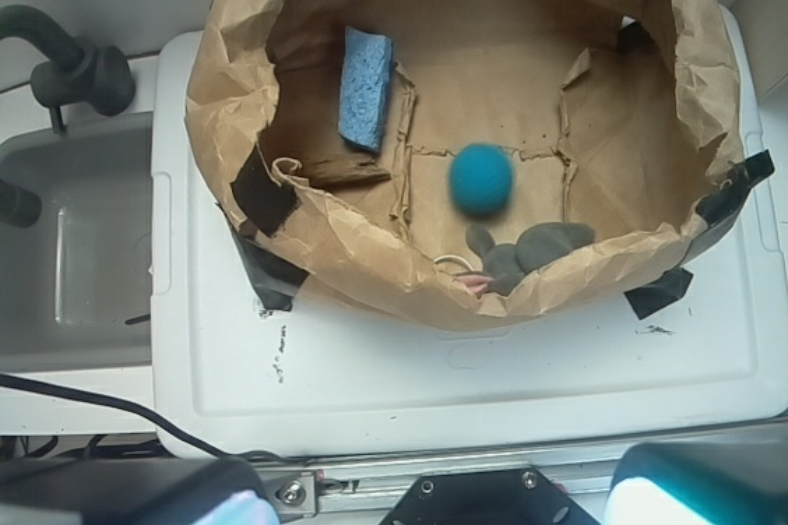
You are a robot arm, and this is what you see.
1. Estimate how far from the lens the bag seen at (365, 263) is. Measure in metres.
Its depth is about 0.173 m.
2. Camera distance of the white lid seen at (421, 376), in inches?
Somewhere near 11.5 in.
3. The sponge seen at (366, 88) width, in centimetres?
About 3.0 cm.
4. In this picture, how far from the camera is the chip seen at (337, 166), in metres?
The depth is 0.285 m.
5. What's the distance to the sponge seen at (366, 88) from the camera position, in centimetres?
About 27.5 cm from the camera.
